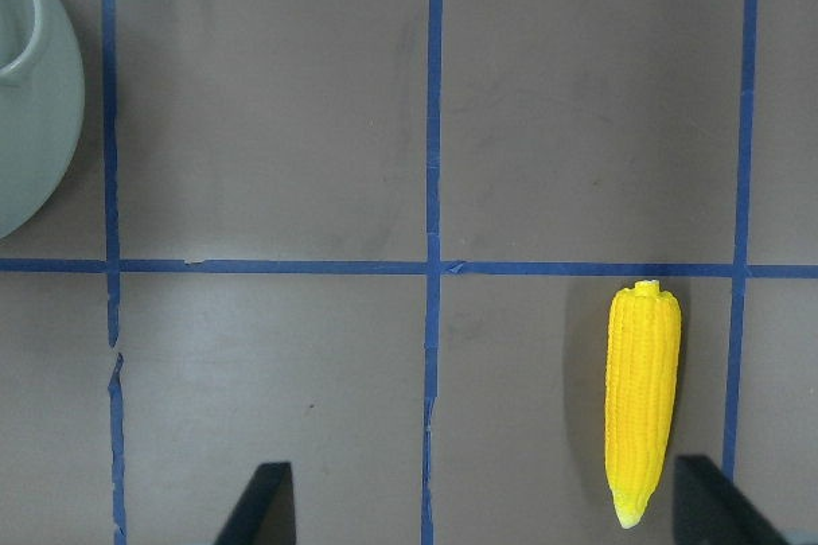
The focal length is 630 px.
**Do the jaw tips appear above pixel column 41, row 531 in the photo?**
Yes.

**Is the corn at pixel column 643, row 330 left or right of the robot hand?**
Confirmed: right.

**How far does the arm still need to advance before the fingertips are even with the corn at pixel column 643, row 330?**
Around 279 mm forward.

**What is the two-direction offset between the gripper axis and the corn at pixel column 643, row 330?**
It's 133 mm right and 29 mm down.

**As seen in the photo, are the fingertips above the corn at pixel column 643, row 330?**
No.

